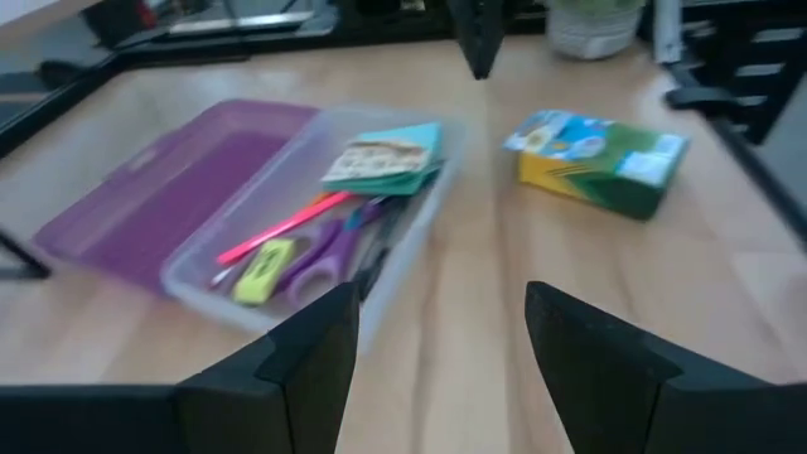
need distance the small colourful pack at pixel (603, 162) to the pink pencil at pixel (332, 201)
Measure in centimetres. around 19.4 cm
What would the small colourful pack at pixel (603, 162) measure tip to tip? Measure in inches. around 4.4 in
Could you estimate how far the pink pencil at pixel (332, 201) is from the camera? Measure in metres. around 0.308 m
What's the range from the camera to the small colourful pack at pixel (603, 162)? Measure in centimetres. around 27.7 cm
